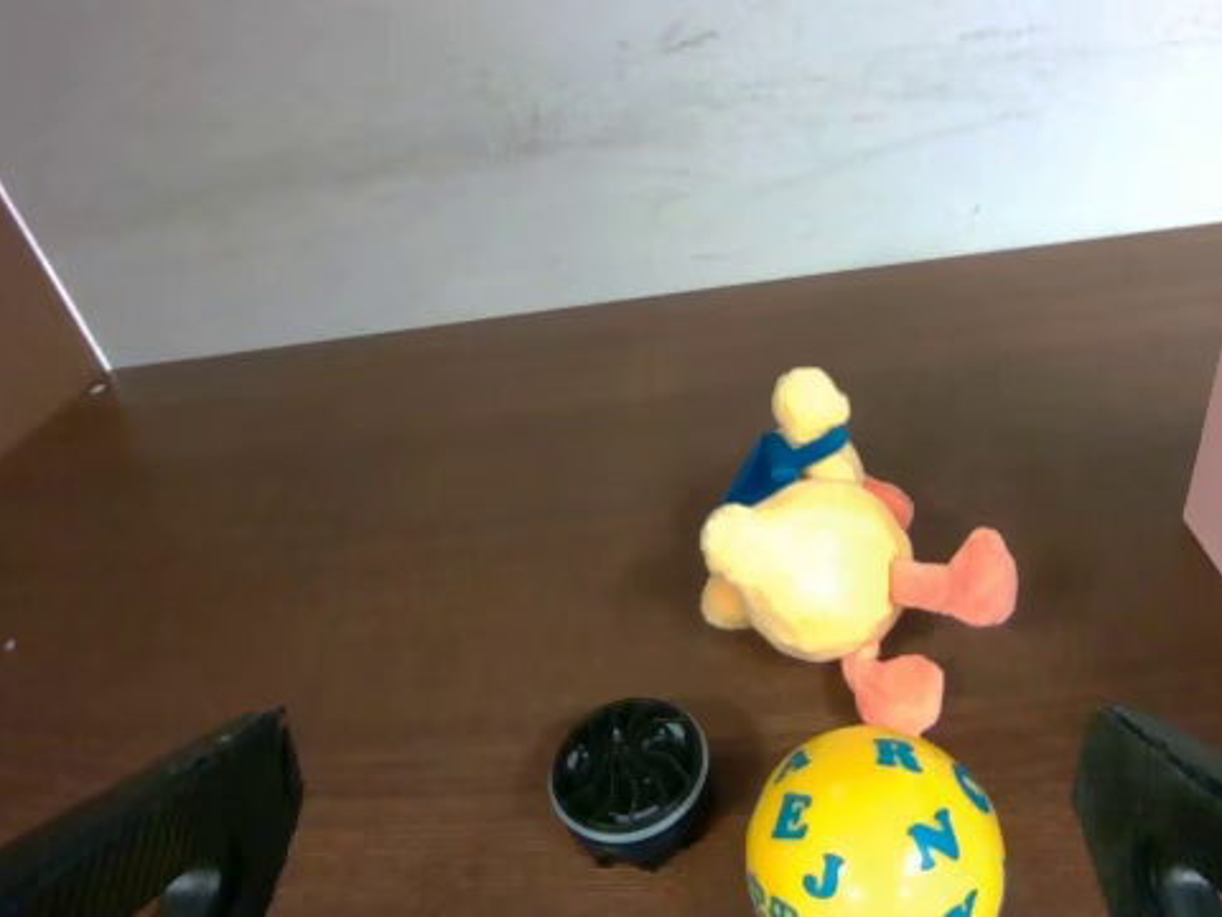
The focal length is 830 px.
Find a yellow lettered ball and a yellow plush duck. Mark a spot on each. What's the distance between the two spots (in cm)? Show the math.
Yellow lettered ball: pixel (874, 831), depth ~ 20.6 cm
Yellow plush duck: pixel (818, 576), depth ~ 28.5 cm
Offset across the image ~ 5.3 cm
Depth offset = 28.5 - 20.6 = 7.9 cm
Total distance = sqrt(offset across the image**2 + depth offset**2) = sqrt(5.3**2 + 7.9**2) = 9.5 cm
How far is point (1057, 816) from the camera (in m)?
0.251
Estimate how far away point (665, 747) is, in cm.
26.7
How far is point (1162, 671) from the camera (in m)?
0.288
